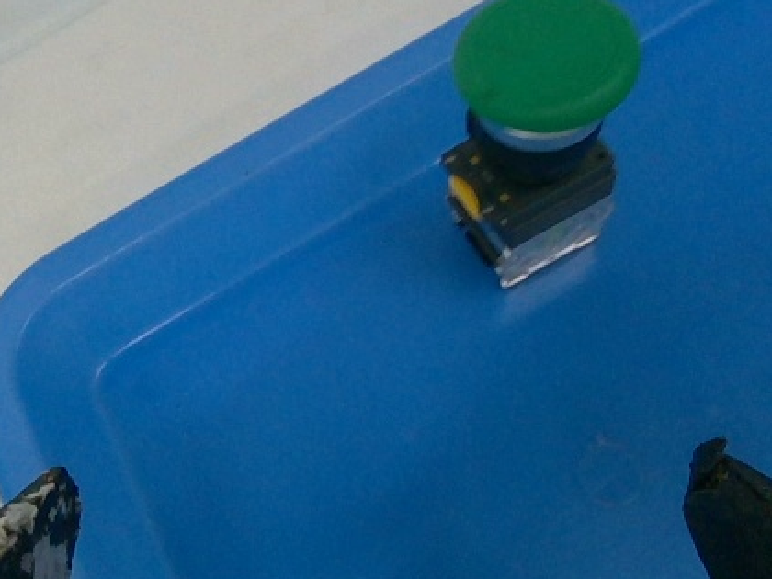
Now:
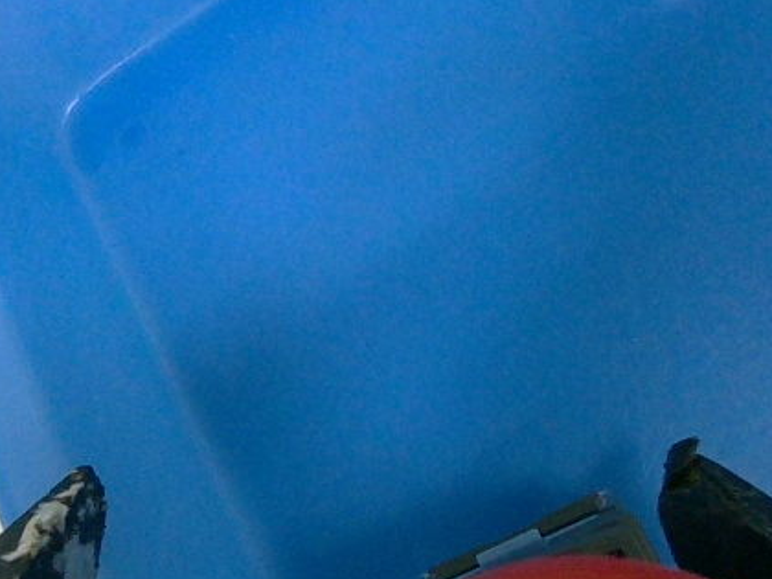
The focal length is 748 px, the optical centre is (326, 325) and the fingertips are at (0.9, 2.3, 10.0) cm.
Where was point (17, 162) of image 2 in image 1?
[65, 405]
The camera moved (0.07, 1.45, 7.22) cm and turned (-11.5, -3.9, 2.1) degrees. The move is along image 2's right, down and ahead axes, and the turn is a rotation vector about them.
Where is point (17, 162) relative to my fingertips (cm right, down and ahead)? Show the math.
Same point in image 1: (65, 405)
Lens distortion: small
With the camera's turn undone = (65, 405) rotated by (11.5, 3.9, -2.1) degrees = (122, 263)
Parallax in x = 122 - 17 = 105 px
Pixels from centre = 122 - 326 = -204 px
Depth = (focal length × move right - pixels from centre × move ahead) / parallax = (748 × 0.07 - (-204) × 7.22) / 105 = (52.36 - (-1472.88)) / 105 = 1525.24 / 105 = 14.5 cm
Right of the camera = (x - centre x) × depth / focal length = (17 - 326) × 14.5 / 748 = -6.0 cm
Down from the camera = (y - centre y) × depth / focal length = (162 - 325) × 14.5 / 748 = -3.2 cm
From the fingertips = (right, down, depth) - fingertips = (-6.0, -3.2, 14.5) - (0.9, 2.3, 10.0) = (-6.9, -5.5, 4.5) cm
Would closing now pinch that exact spot? no
